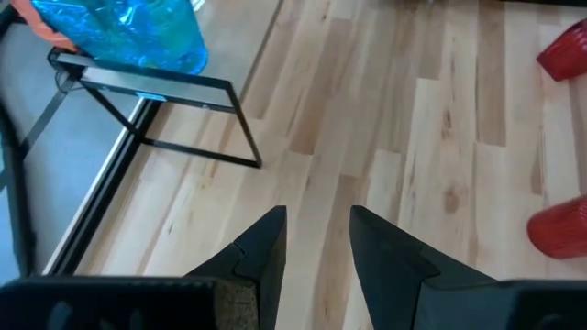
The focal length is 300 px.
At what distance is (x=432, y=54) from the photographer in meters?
0.497

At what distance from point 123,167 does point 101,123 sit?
1381 millimetres

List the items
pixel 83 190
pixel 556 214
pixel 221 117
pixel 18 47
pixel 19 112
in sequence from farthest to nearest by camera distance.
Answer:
1. pixel 18 47
2. pixel 19 112
3. pixel 83 190
4. pixel 221 117
5. pixel 556 214

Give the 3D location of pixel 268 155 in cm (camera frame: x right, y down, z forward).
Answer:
(-4.1, -1.8, 44.7)

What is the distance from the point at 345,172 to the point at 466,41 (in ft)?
1.057

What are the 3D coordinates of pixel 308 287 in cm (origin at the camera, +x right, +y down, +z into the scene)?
(1.6, 14.9, 36.8)

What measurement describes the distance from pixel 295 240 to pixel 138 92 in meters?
0.260

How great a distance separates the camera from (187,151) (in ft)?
1.508

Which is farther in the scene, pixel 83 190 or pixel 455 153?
pixel 83 190

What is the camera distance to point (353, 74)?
0.495 meters

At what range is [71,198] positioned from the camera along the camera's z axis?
1.404m

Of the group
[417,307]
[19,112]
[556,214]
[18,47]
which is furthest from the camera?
[18,47]

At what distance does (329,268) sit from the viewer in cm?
37.4

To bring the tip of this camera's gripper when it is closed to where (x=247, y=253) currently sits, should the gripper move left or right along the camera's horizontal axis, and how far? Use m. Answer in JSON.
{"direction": "left", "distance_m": 0.021}

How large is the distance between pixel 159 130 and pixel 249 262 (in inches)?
18.71

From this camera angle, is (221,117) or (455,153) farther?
(221,117)

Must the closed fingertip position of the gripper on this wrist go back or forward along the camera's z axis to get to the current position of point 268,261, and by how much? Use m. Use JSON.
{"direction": "back", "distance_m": 0.044}

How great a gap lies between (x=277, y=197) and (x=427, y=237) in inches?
8.05

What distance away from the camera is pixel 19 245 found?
128.9 cm

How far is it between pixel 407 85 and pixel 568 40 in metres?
0.223

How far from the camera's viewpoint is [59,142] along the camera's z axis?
60.81 inches

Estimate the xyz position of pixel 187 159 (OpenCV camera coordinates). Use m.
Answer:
(-0.166, -0.013, 0.456)

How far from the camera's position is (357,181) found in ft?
1.373

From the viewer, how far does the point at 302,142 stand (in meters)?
0.451

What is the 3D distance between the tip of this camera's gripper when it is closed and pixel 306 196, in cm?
30.7

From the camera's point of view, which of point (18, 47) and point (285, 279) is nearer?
point (285, 279)

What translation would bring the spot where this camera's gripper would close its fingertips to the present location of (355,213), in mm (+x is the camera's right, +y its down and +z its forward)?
(10, -4, -10)
